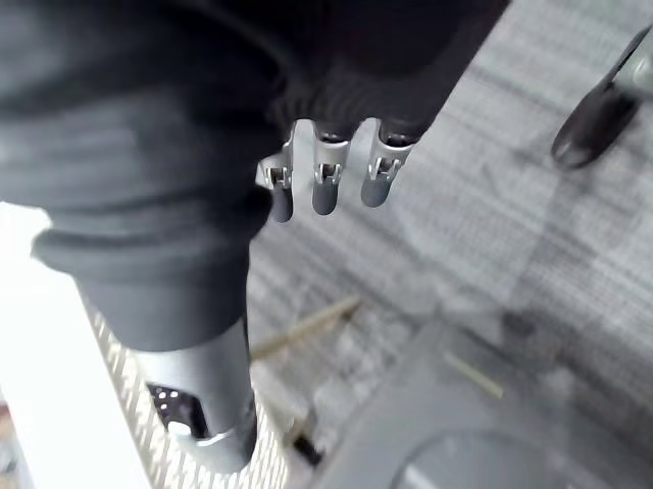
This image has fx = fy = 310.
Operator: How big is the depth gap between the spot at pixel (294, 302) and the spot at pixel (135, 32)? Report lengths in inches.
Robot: About 30.8 in.
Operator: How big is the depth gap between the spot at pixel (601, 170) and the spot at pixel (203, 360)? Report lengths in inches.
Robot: About 16.1 in.
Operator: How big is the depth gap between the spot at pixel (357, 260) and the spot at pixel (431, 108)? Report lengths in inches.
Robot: About 24.4 in.
